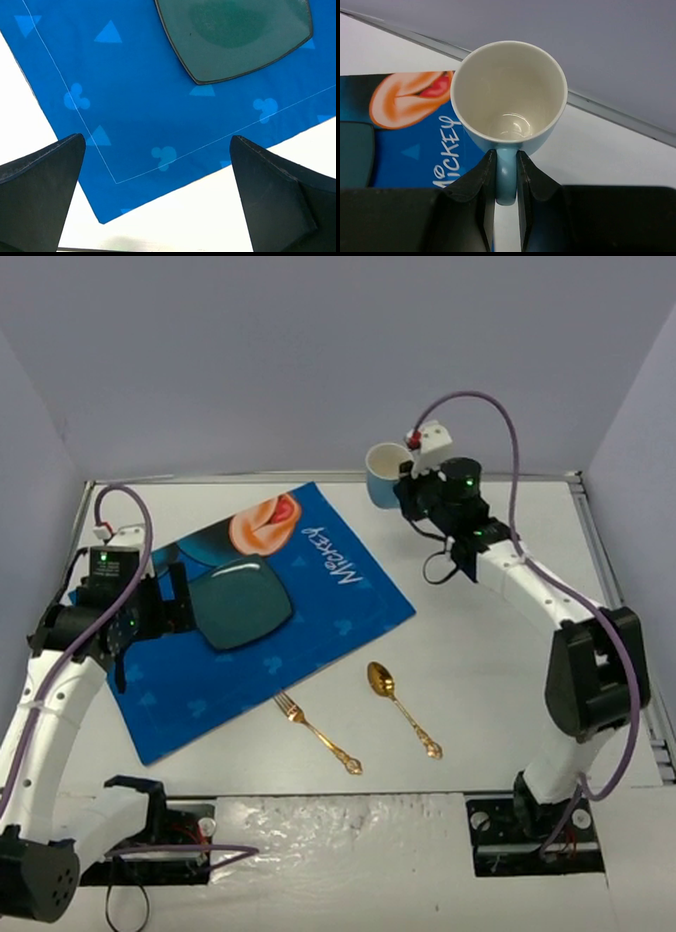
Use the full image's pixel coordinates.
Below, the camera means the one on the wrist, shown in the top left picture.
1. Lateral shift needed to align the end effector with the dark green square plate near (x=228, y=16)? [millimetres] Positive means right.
84
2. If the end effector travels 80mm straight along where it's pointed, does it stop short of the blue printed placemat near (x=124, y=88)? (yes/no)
Yes
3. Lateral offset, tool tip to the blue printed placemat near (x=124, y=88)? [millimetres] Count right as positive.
-50
